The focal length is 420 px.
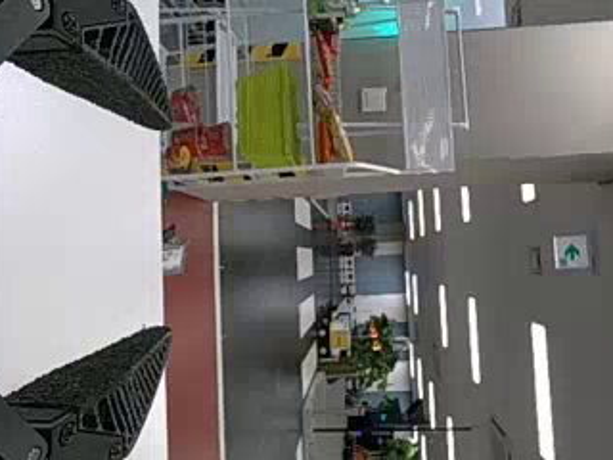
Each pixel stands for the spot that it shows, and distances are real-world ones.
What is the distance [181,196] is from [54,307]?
2.27 meters

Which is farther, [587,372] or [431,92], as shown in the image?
[587,372]

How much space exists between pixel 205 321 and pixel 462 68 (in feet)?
7.24

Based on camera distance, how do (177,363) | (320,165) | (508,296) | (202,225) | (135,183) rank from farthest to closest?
1. (508,296)
2. (202,225)
3. (177,363)
4. (320,165)
5. (135,183)

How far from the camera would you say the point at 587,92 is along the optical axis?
1943mm

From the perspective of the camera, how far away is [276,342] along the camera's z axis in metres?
5.02

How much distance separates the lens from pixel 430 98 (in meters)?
1.61

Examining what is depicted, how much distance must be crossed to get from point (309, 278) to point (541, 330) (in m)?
4.76

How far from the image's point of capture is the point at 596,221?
2744 mm

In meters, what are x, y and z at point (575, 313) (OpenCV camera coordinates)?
(2.115, 0.656, 3.107)

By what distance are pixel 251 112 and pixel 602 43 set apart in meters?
1.81

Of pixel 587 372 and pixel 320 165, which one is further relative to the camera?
pixel 587 372

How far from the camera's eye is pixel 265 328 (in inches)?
177.16

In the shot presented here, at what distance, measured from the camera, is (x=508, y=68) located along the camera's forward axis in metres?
2.01

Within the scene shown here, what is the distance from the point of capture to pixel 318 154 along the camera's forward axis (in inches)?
57.02

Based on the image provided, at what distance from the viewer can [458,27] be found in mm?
2003

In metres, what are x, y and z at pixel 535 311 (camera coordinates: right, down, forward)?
(2.231, 0.794, 3.886)

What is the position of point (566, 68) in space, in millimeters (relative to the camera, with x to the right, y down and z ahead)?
(1295, -809, 1968)

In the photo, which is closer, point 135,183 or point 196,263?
point 135,183

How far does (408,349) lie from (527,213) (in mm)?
6513

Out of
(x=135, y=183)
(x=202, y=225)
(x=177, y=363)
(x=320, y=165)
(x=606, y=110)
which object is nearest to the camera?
(x=135, y=183)

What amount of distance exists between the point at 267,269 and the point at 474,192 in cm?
323.0

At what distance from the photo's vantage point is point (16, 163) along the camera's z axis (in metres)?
0.37
